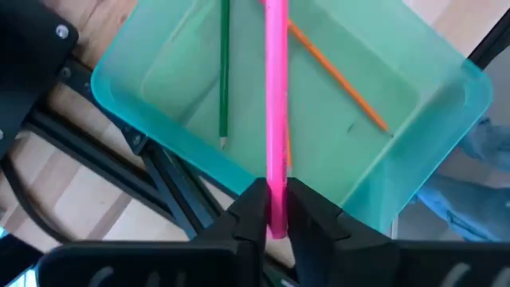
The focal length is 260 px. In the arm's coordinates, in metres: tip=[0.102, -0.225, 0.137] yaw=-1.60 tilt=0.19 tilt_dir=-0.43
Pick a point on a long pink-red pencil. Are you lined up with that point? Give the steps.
Long pink-red pencil: at (279, 178)
Spot straight below the gripper: (256, 138)
Offset right in the image ≈ -0.002 m
Offset up in the image ≈ 0.009 m (measured parallel to the ground, though from here the point appears below the landing spot)
Image right, in the arm's axes = (cos(yaw), sin(yaw)) = (cos(-1.60), sin(-1.60)) = (-0.029, -1.000)
Image up, in the arm's axes = (-sin(yaw), cos(yaw)) = (1.000, -0.029)
Move = offset right · image right + offset up · image up = -0.002 · (-0.029, -1.000) + 0.009 · (1.000, -0.029) = (0.009, 0.002) m
Goal = tip + move = (0.102, -0.225) + (0.009, 0.002) = (0.111, -0.223) m
Distance to move = √(0.009² + 0.002²) = 0.009 m
Lined up (within 0.02 m)? 0.009 < 0.02, so yes
